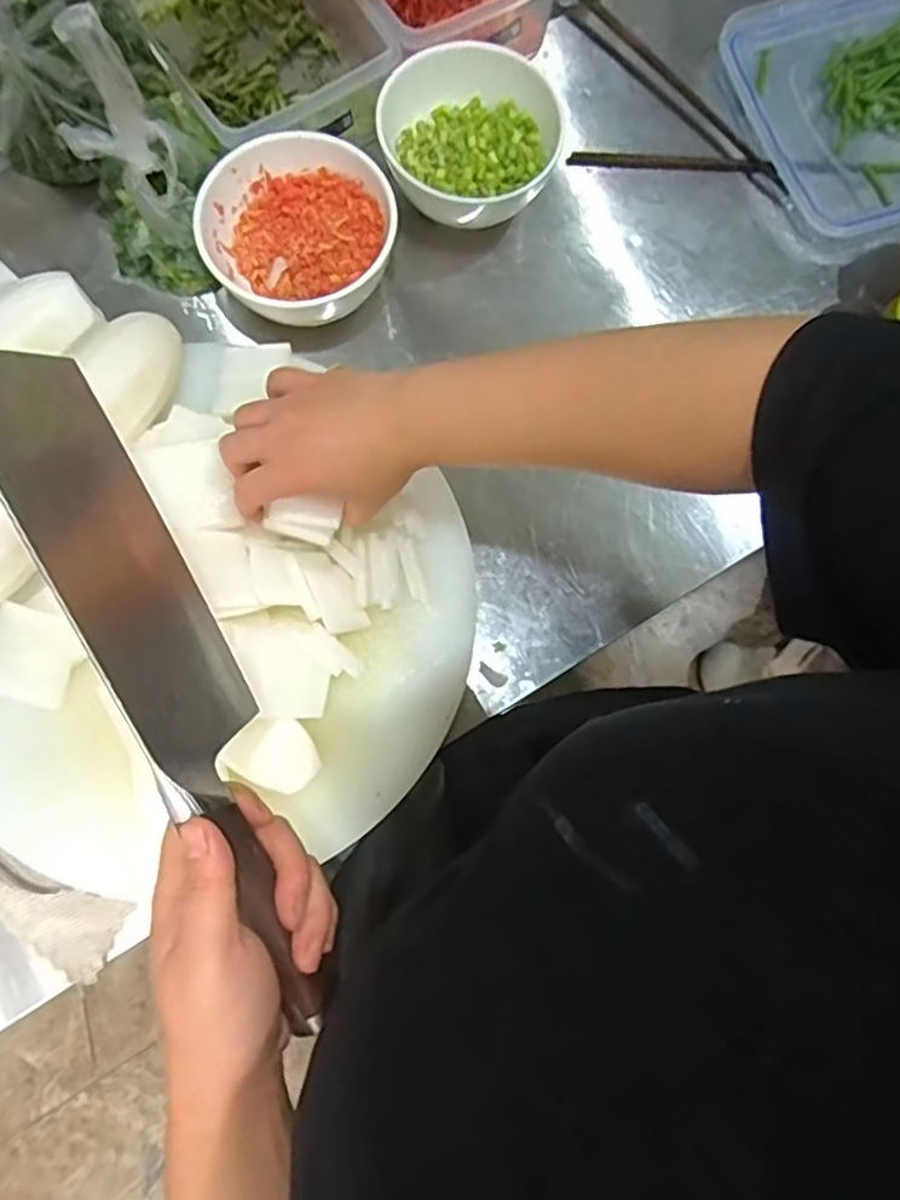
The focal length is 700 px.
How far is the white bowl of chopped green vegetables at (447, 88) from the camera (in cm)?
53.2
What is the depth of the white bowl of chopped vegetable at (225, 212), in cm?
51.1
